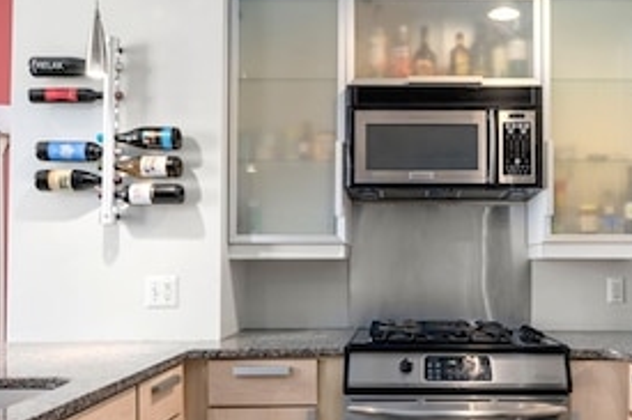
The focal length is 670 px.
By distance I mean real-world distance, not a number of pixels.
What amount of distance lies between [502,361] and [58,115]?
182 centimetres

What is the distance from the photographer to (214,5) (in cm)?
260

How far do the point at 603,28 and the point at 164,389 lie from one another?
2085 millimetres

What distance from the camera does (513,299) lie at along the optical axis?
9.15 feet

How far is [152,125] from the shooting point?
2.60m

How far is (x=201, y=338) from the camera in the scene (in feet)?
8.27

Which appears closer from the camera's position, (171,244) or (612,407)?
(612,407)

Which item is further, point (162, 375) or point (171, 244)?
point (171, 244)

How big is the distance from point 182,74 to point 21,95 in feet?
1.89

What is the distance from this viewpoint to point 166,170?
2.53m

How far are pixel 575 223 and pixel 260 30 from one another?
1.45 meters

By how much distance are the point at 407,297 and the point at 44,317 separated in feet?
4.59

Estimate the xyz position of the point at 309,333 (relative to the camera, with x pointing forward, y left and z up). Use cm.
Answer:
(274, 2, -51)

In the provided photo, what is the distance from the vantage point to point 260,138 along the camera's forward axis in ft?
8.89

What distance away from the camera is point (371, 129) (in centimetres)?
252

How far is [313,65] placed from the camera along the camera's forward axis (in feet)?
8.86

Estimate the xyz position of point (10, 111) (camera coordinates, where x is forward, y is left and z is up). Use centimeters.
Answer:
(257, 106, 34)

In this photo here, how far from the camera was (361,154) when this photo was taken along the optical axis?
252 centimetres

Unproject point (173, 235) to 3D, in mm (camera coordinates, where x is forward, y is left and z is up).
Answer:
(2569, 510, -101)

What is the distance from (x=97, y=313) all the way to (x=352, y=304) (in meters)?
1.00

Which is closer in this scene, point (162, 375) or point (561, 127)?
point (162, 375)
